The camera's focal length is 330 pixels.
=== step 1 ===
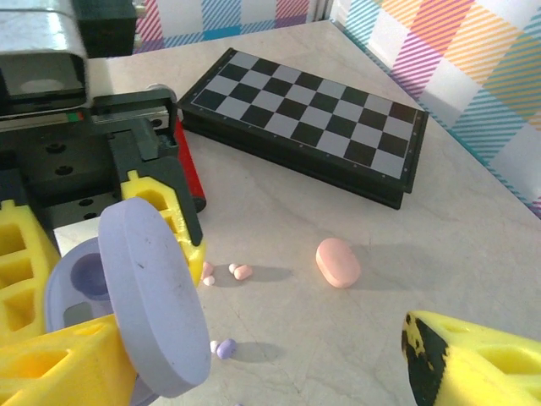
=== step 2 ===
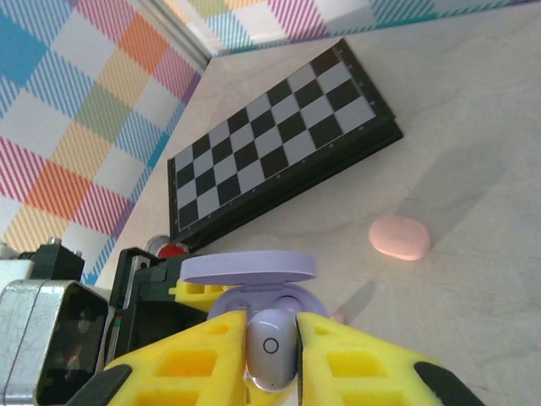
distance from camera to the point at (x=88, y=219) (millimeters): 673
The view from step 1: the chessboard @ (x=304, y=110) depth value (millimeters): 507
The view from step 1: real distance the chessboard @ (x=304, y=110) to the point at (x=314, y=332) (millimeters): 319
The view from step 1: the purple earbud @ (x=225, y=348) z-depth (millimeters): 334
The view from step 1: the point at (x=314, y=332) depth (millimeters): 362
